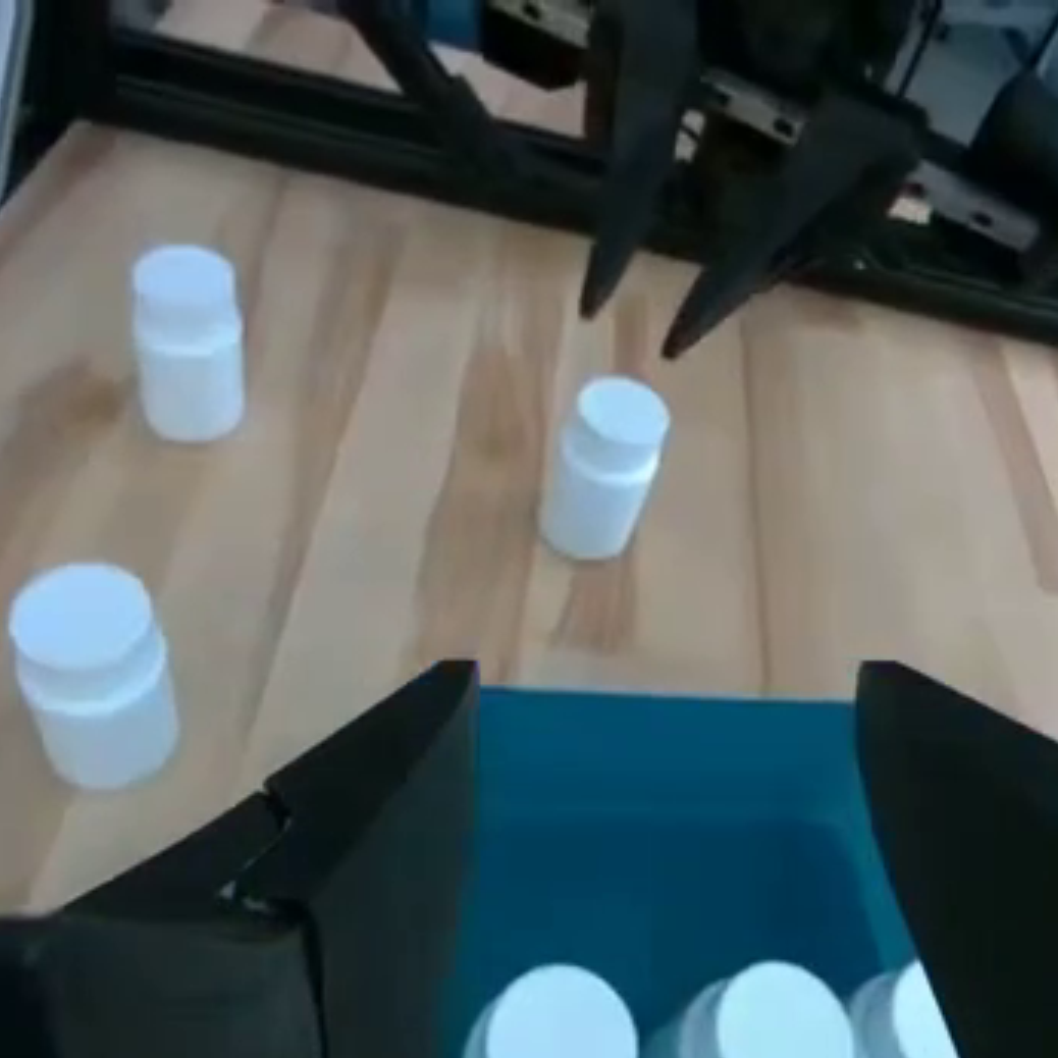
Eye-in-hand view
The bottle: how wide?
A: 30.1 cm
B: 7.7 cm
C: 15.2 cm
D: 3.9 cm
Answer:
D: 3.9 cm
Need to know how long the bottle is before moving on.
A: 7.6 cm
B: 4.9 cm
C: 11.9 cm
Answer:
A: 7.6 cm
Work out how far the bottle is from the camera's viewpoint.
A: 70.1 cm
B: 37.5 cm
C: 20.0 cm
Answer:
B: 37.5 cm
